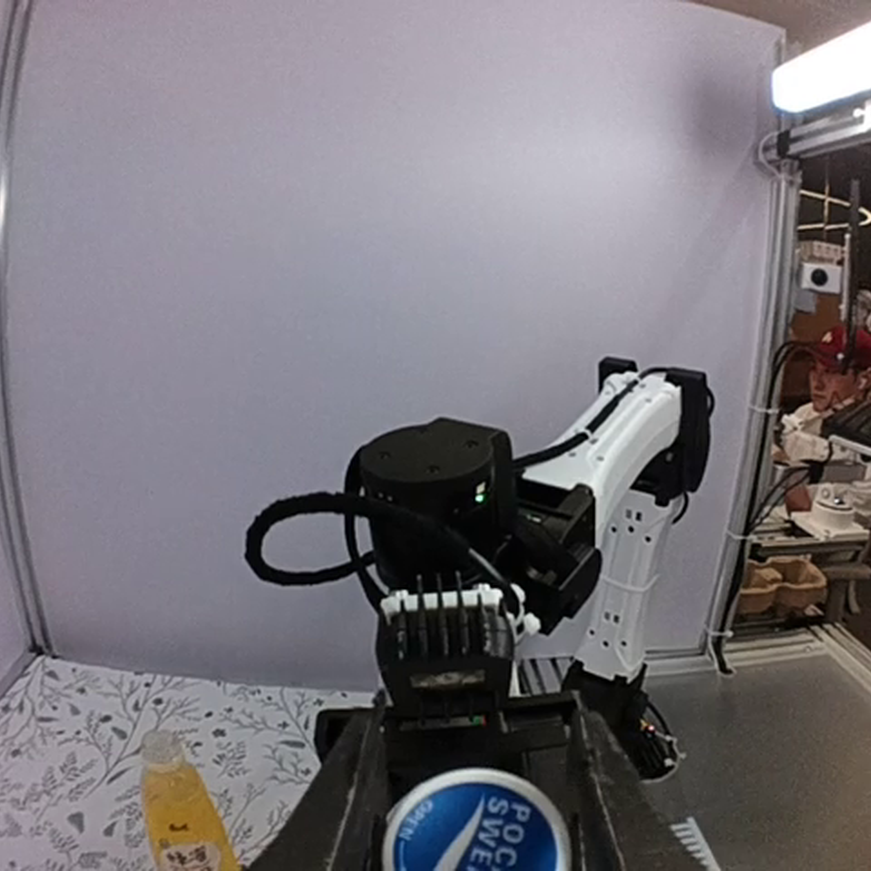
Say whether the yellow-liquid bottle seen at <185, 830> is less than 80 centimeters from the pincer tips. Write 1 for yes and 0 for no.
1
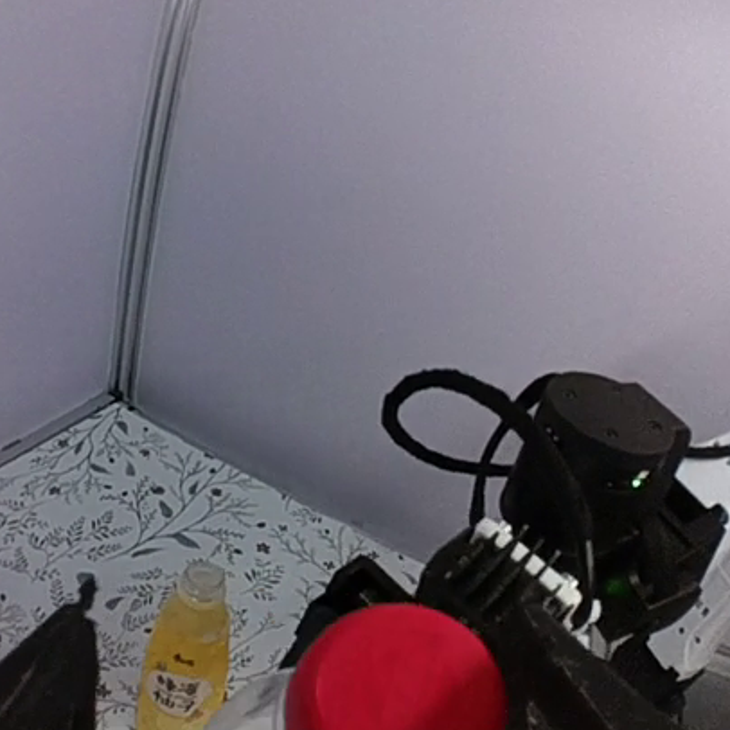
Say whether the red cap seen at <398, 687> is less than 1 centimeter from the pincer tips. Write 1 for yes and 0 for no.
0
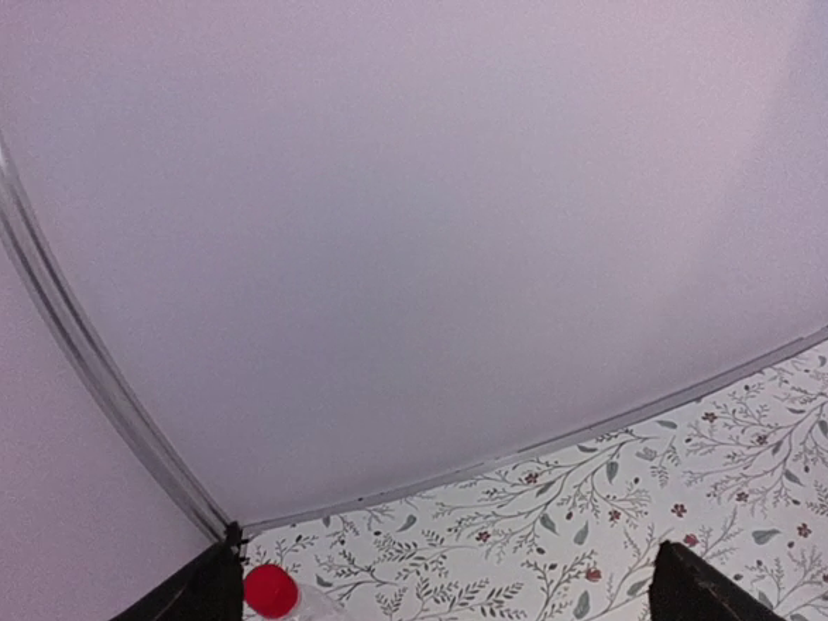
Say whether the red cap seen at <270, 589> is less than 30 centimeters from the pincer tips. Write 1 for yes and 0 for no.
1
